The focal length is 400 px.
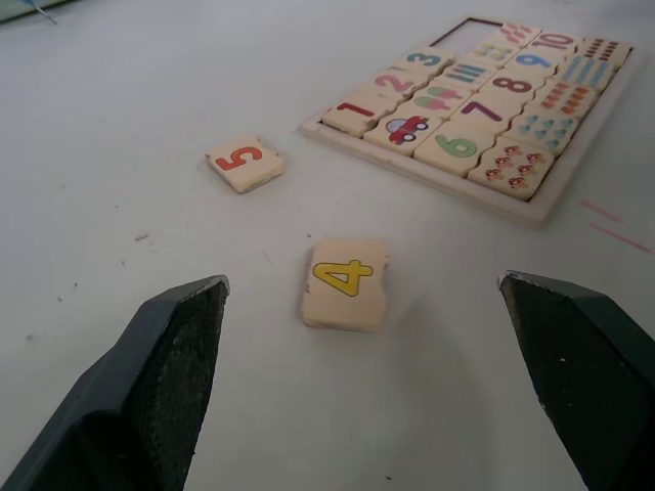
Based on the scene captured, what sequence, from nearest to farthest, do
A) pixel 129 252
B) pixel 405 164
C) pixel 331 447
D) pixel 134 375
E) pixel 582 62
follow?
pixel 134 375
pixel 331 447
pixel 129 252
pixel 405 164
pixel 582 62

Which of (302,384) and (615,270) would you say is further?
(615,270)

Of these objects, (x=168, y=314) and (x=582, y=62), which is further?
(x=582, y=62)

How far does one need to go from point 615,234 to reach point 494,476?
0.357 ft

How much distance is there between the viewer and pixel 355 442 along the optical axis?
10.8 cm

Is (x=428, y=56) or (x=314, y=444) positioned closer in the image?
(x=314, y=444)

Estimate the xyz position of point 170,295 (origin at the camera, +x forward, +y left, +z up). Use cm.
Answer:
(8.0, 3.1, -1.0)

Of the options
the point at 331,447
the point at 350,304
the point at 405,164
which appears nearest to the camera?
the point at 331,447

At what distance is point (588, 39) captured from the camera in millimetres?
263

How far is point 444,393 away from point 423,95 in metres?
0.17

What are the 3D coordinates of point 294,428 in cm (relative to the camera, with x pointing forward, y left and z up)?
(11.1, 0.9, -5.0)

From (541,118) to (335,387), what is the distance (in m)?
0.17

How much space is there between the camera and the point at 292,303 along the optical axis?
0.14 m

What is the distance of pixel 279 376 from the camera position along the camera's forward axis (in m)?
0.12

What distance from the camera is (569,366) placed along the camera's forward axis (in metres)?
0.07

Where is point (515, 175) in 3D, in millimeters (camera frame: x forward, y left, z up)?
(172, -81, 31)

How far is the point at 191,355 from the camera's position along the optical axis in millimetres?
77

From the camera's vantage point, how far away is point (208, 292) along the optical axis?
0.09 m

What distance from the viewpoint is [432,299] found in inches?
5.46

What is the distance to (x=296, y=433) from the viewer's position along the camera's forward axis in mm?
110

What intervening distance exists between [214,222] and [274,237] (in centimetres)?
2.8

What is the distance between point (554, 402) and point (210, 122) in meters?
0.21

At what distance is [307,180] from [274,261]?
0.162ft
